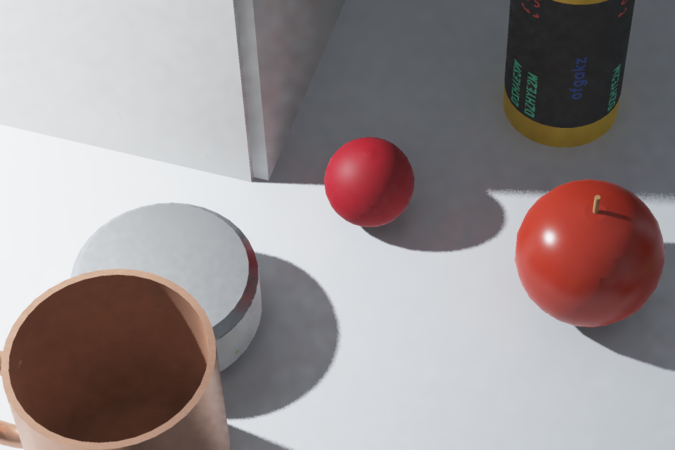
From this vantage point, how far off is point (642, 11) (m)? Return JSON.
Answer: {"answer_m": 0.940}
What's the distance to point (529, 133) from the camera position (m)? Return JSON.
Answer: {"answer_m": 0.886}
Please verify whether the lens is less than 0.4 meters from the ball @ (369, 181). Return JSON.
Answer: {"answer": false}
From the camera, how far is point (226, 306) (m)? Return JSON.
Answer: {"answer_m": 0.790}
Estimate how far from the lens point (328, 400) is. Use m. Return JSON.
Answer: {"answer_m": 0.800}
